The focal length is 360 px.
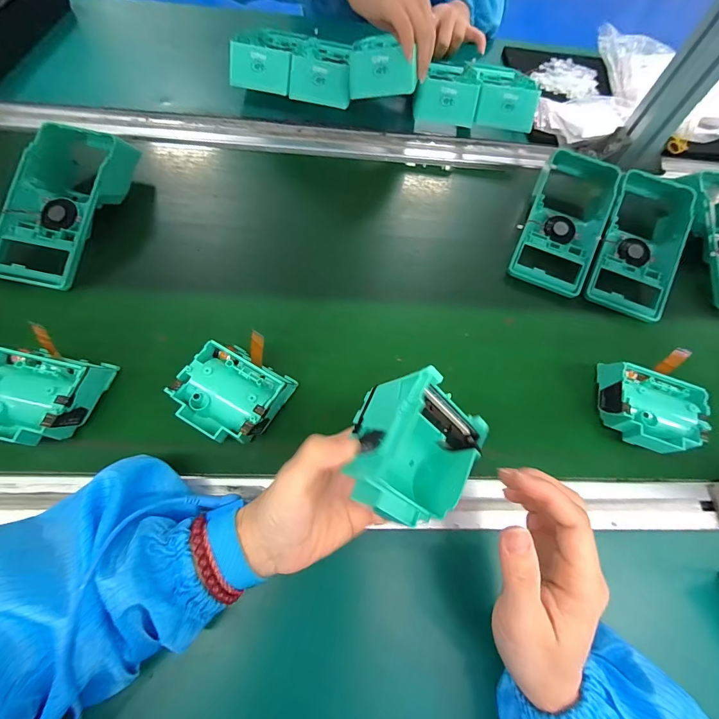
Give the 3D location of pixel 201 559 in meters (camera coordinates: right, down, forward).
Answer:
(-0.093, 0.118, 0.213)

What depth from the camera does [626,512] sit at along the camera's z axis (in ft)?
0.988

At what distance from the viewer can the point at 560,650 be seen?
178 mm

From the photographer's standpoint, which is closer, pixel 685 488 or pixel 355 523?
pixel 355 523

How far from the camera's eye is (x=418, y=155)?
1.614ft

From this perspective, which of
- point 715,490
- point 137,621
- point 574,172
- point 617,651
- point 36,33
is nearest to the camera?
point 137,621

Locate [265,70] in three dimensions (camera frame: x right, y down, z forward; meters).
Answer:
(-0.119, -0.366, 0.459)

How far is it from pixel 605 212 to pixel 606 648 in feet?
1.371

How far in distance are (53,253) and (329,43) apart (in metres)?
0.491

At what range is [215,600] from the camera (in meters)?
0.221

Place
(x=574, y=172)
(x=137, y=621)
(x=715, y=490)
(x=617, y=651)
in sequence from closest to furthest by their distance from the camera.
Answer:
1. (x=137, y=621)
2. (x=617, y=651)
3. (x=715, y=490)
4. (x=574, y=172)

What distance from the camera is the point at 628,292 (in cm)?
43.0

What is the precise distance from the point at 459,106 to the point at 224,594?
0.568 meters

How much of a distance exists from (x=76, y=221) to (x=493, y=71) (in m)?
0.594

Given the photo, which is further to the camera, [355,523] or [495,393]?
[495,393]

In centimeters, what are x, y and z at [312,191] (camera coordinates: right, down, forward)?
(-6.1, -21.8, 47.0)

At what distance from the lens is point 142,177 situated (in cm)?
41.9

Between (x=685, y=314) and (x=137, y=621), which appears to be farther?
(x=685, y=314)

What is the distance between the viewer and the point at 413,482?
0.798 ft

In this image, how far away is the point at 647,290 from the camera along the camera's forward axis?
421 mm

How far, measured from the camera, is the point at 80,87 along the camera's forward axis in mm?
594

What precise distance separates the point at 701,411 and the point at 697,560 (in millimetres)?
121

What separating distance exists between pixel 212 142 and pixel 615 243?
513 millimetres
